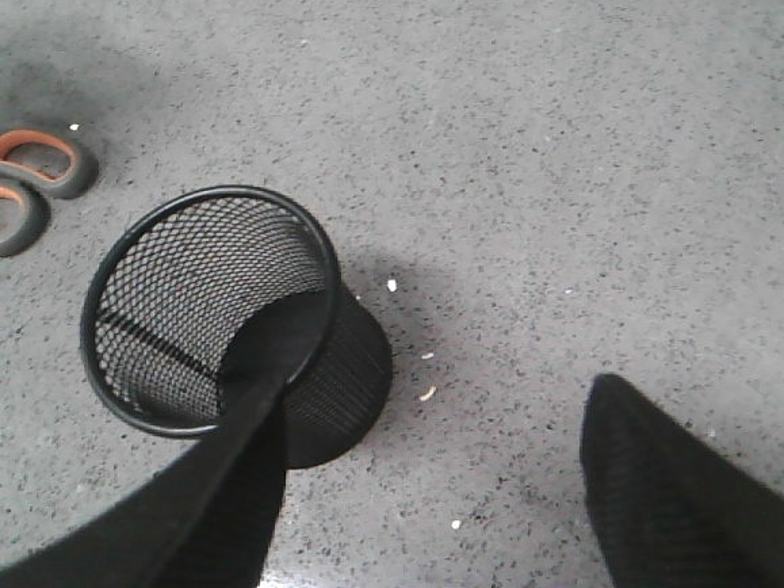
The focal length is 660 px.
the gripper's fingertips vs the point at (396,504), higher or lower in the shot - higher
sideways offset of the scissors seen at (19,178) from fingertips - left by 23 centimeters
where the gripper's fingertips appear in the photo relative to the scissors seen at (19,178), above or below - below
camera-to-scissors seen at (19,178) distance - 38 centimeters
